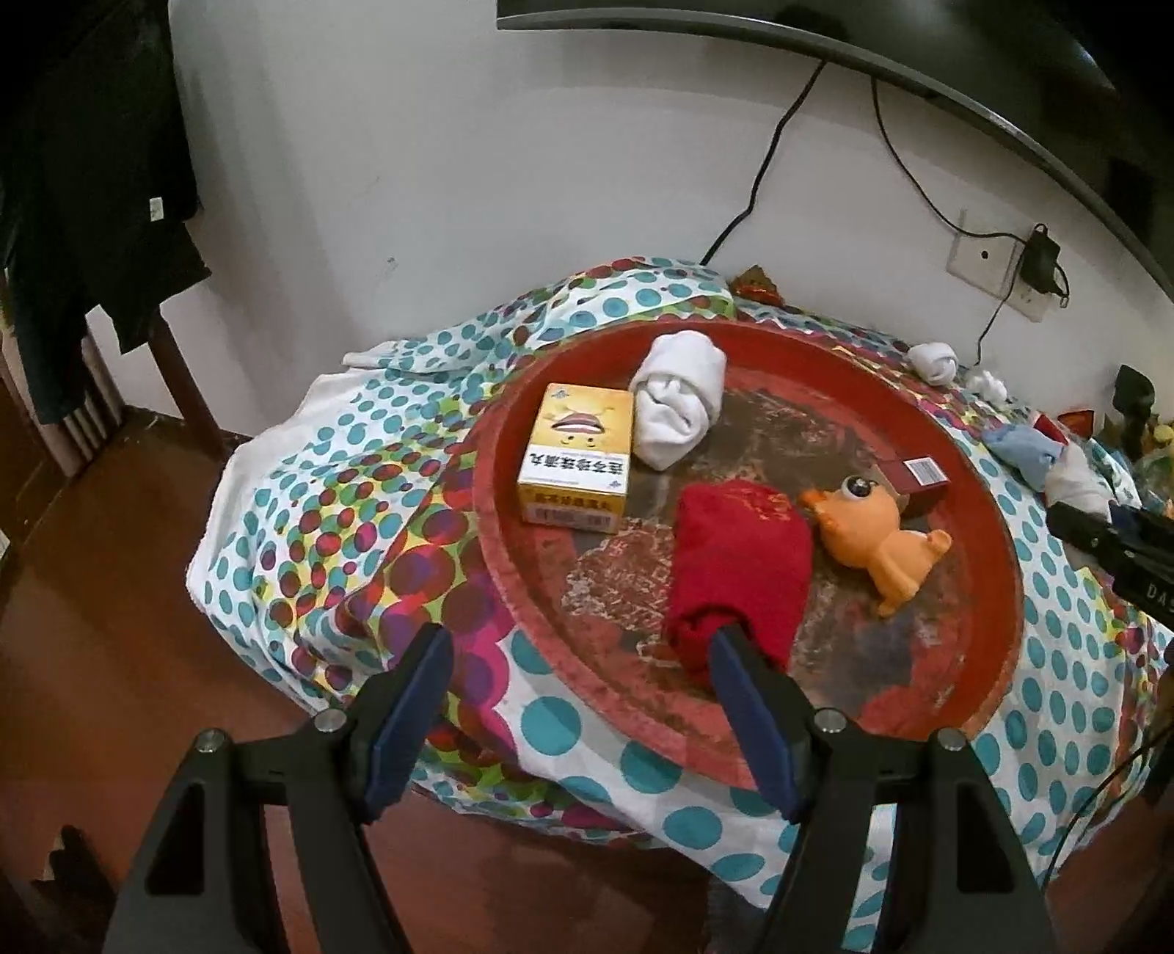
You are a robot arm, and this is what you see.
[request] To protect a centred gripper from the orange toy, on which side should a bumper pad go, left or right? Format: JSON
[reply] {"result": "right"}
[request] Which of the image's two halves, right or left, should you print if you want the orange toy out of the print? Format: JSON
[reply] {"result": "left"}
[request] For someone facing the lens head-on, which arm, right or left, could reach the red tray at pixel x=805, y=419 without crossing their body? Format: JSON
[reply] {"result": "left"}
